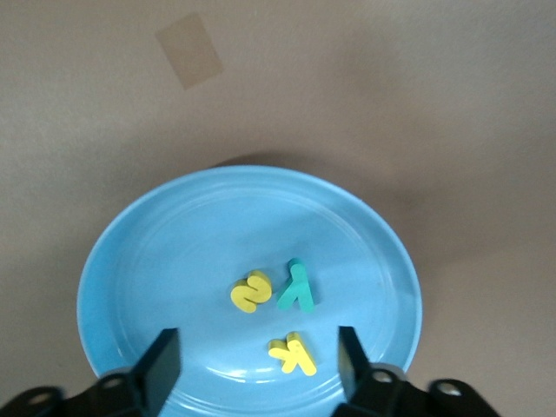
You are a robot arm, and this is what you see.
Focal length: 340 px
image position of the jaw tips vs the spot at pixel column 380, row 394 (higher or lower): Higher.
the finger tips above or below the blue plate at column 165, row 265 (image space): Below.
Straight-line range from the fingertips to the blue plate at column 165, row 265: 7.4 cm.
